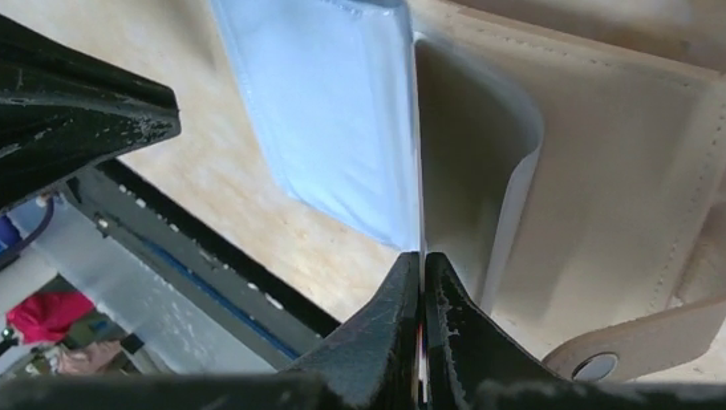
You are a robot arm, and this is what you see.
Q1. Please tell me the depth of the spot at column 637, row 19 as seen from the camera. Measure in centimeters.
A1. approx. 10.1 cm

Q2. Who's closer to the camera, the spot at column 313, row 297 or the spot at column 617, row 61?
A2. the spot at column 617, row 61

Q3. In this image, which is closer: the spot at column 136, row 65 or the spot at column 542, row 109?
A3. the spot at column 542, row 109

Q4. Range to the spot at column 231, row 396 in centimeters?
A4. approx. 3.4 cm

Q5. What's the depth of the spot at column 132, row 65 in this frame in centimeters?
A5. approx. 27.5 cm

Q6. Determine the distance from the spot at column 136, row 65 to the spot at column 231, row 396. Measure in centimeters.
A6. approx. 26.6 cm

Q7. Compute the norm of the vector from the spot at column 637, row 19 to the spot at column 617, row 61. Measure in centimeters.
A7. approx. 0.9 cm

Q8. Distance from the spot at column 542, row 109 to the spot at column 313, row 297 in centimeters?
A8. approx. 22.0 cm

